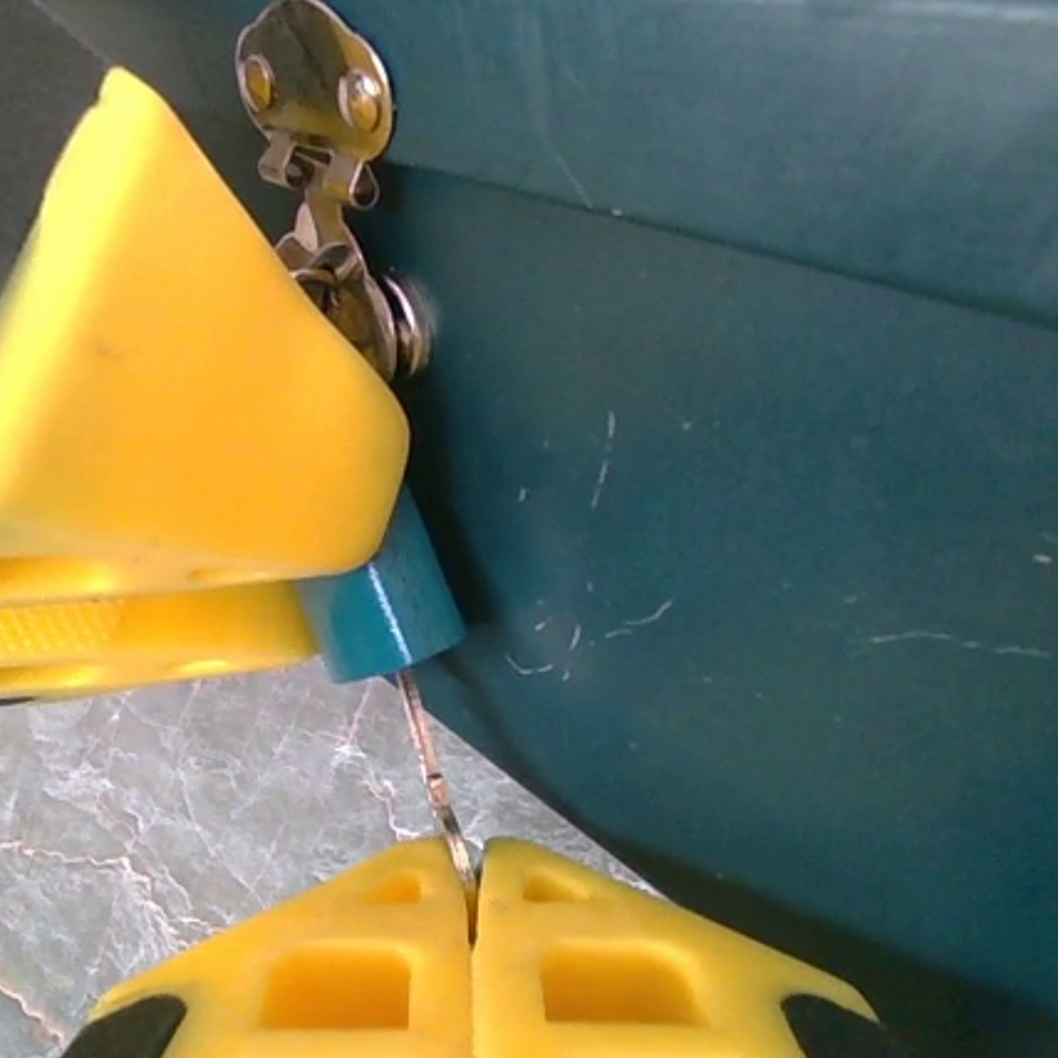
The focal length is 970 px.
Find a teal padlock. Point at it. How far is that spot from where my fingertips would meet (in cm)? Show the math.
Where the fingertips would meet: pixel (482, 888), depth ≈ 9.3 cm
Teal padlock: pixel (382, 613), depth ≈ 8.9 cm
Forward = object depth − fingertip depth = 8.9 − 9.3 = -0.4 cm
Right of the fingertips ≈ -0.9 cm
Down from the fingertips ≈ -2.7 cm
Straight-line distance = √(forward² + right² + down²) = √((-0.4)² + (-0.9)² + (-2.7)²) = 2.9 cm
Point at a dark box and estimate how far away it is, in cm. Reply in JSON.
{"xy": [838, 432], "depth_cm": 6.6}
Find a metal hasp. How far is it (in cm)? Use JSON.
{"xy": [318, 112], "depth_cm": 8.0}
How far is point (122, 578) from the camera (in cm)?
7.0
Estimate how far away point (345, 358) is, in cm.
8.0
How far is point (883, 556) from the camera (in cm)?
6.7
